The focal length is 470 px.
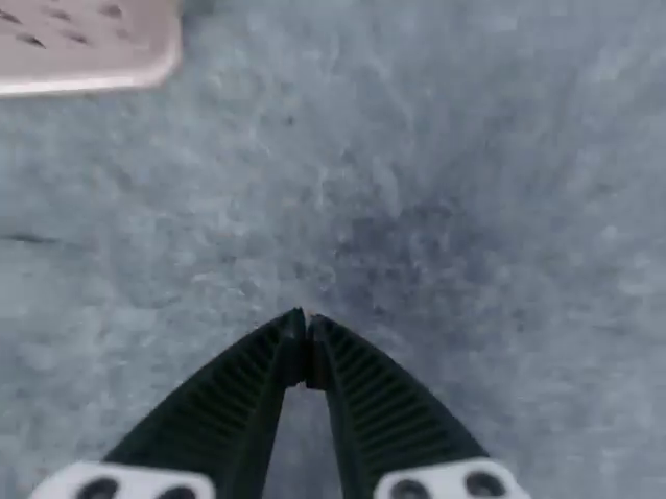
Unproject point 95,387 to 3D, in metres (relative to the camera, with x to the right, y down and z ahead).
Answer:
(-0.094, 0.055, 0.190)

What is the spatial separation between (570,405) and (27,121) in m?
0.262

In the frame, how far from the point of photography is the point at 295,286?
20.0cm

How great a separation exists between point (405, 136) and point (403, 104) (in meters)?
0.015

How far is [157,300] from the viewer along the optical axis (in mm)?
196

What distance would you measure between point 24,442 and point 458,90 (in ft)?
0.768

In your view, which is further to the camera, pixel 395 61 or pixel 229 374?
pixel 395 61

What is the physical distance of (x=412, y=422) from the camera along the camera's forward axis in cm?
8.9

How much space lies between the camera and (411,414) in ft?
0.299

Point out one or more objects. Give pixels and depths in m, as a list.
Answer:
- basket [84,52]: 0.199 m

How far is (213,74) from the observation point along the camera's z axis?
210mm

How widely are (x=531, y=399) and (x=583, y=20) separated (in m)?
0.181

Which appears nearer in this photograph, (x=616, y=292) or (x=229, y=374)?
(x=229, y=374)

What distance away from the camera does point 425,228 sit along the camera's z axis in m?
0.207

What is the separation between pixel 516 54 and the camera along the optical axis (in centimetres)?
22.1

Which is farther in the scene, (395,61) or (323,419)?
(395,61)

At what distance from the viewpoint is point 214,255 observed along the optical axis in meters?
0.200

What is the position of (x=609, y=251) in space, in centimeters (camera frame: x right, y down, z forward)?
(12.5, 0.1, 21.2)
